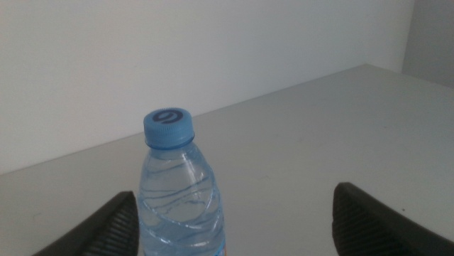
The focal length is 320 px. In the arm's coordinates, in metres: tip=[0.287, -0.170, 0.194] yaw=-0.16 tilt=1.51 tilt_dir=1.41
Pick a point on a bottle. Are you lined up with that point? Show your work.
Bottle: at (177, 203)
Going straight down, the gripper lands: below the picture
Error right in the picture: about -0.039 m
Error up in the picture: about 0.081 m
Picture right, in the arm's axes = (cos(yaw), sin(yaw)) = (cos(-0.16), sin(-0.16)) = (0.987, -0.159)
Picture up, in the arm's axes = (-sin(yaw), cos(yaw)) = (0.159, 0.987)
Move = error right * picture right + error up * picture up = -0.039 * (0.987, -0.159) + 0.081 * (0.159, 0.987) = (-0.026, 0.086) m
Goal = tip + move = (0.287, -0.170) + (-0.026, 0.086) = (0.261, -0.084) m
Distance to move = sqrt((-0.026)^2 + 0.086^2) = 0.090 m
Lined up (within 0.02 m)? 0.090 >= 0.02, so no
